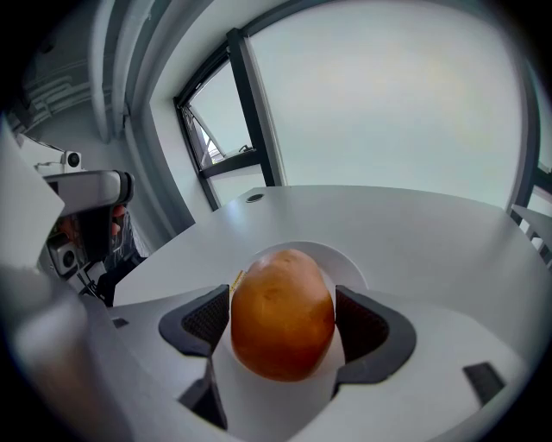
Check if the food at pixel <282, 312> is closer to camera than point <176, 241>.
Yes
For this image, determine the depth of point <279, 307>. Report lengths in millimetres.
Roughly 69 millimetres.
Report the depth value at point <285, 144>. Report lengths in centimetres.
The depth is 75 centimetres.
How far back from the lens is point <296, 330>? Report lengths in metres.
About 0.06 metres.
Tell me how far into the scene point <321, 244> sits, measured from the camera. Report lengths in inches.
Roughly 7 inches.
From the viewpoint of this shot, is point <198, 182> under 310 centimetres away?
Yes
